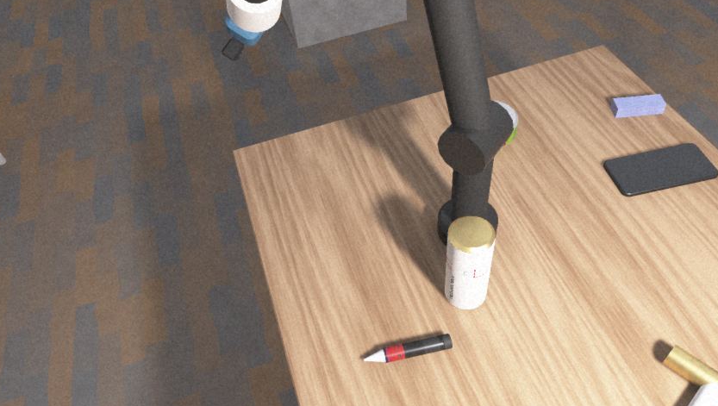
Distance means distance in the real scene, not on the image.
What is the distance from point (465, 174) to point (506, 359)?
8.92 inches

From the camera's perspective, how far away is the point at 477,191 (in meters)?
0.70

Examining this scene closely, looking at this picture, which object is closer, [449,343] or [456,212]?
[449,343]

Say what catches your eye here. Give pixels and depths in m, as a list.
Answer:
- block [638,105]: 0.913 m
- marker [412,349]: 0.680 m
- can [468,261]: 0.640 m
- phone [659,170]: 0.837 m

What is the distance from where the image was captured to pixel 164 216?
1.68 m

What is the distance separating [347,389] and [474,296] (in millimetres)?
190

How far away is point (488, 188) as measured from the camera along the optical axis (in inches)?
28.04

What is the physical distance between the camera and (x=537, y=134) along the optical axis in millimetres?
918

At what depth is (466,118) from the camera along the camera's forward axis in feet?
2.04

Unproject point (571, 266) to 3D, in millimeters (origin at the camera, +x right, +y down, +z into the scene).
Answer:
(283, 85, 754)

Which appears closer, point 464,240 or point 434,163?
point 464,240

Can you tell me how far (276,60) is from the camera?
2.13 metres

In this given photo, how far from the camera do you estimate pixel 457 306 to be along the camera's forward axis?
72.2cm

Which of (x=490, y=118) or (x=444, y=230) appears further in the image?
(x=444, y=230)

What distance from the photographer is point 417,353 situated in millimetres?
681

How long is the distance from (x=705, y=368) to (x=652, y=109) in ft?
1.48

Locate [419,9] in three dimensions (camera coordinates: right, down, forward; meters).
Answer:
(0.242, -0.778, 2.274)

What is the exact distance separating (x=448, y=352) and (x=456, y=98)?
30.6 centimetres
